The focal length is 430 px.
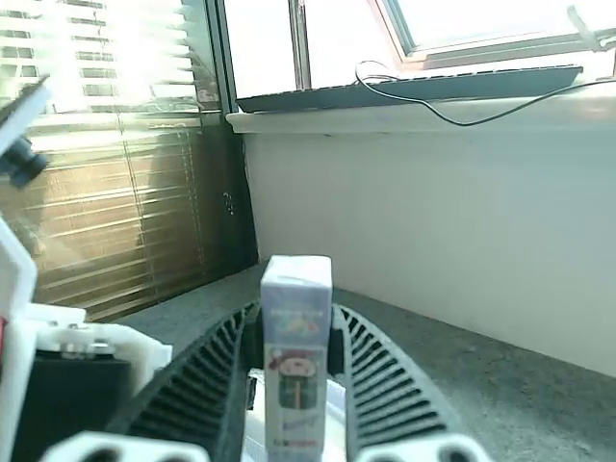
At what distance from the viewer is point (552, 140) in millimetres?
398

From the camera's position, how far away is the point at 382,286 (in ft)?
1.992

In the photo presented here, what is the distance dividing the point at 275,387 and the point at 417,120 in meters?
0.381

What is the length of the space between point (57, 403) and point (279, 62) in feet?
2.531

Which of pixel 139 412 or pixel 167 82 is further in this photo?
pixel 167 82

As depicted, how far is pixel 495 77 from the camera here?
39.6 cm

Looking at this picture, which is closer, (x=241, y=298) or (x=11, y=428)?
(x=11, y=428)

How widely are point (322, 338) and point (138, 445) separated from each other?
5.6 centimetres

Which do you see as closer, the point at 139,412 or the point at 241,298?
the point at 139,412

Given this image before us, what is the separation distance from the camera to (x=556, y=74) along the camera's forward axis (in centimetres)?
36.5

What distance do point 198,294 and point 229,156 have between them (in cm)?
23.8

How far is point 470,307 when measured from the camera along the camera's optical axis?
1.688 ft

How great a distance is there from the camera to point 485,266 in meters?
0.484

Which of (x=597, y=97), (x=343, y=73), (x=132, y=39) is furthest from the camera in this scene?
(x=343, y=73)

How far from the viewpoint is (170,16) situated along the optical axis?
67.2 cm

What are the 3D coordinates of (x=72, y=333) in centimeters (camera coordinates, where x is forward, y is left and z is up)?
(11.1, 6.3, -2.6)

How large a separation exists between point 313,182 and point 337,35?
384 millimetres

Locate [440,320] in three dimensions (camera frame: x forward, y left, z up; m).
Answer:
(0.551, -0.153, -0.112)

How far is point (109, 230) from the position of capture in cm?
67.2

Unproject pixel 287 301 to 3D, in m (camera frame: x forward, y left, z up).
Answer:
(0.115, 0.008, -0.019)

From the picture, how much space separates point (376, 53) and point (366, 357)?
3.066ft

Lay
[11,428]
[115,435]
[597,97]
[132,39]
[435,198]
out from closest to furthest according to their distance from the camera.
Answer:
[115,435] < [11,428] < [597,97] < [435,198] < [132,39]

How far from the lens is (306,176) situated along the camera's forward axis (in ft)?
2.144
